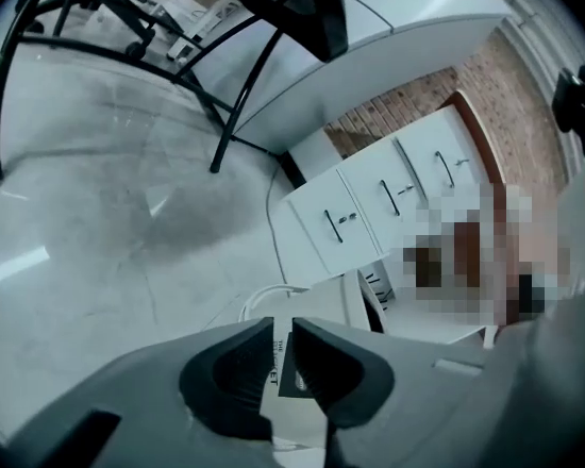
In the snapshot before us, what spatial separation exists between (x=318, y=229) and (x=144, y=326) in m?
0.494

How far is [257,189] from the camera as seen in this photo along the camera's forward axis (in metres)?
0.577

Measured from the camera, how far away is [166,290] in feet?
0.596

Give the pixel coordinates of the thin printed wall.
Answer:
(288,371)

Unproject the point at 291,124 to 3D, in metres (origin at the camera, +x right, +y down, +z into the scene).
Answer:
(0.002, -0.522, 0.690)

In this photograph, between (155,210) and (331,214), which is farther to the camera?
(331,214)

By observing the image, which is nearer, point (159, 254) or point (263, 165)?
point (159, 254)

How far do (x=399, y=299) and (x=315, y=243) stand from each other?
803mm

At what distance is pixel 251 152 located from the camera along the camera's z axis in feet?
2.260

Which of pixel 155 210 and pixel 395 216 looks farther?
pixel 395 216

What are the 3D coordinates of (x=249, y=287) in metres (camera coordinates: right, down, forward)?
(-0.093, 0.116, 0.328)

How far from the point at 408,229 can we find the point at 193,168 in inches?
24.50

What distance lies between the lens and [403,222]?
44.2 cm

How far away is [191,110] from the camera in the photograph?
420 millimetres

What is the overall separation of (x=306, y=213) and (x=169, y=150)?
0.424 meters

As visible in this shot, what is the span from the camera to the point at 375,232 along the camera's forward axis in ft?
1.560

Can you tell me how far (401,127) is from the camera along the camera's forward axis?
0.787 m

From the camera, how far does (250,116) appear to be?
483mm
